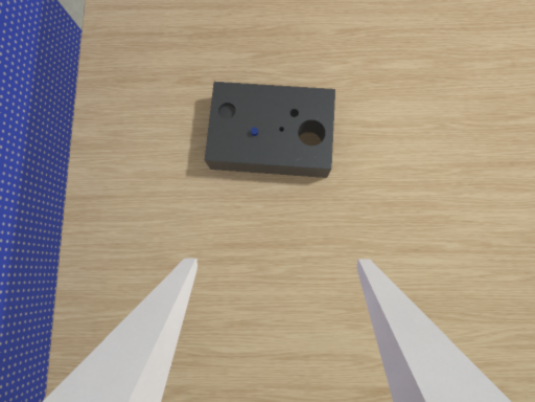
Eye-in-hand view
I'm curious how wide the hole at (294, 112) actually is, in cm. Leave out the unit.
1

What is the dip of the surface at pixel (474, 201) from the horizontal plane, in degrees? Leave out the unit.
0

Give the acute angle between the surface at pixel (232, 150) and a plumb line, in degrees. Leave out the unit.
90

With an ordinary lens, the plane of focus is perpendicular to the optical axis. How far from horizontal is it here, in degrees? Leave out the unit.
11

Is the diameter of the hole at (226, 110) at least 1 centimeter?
Yep.

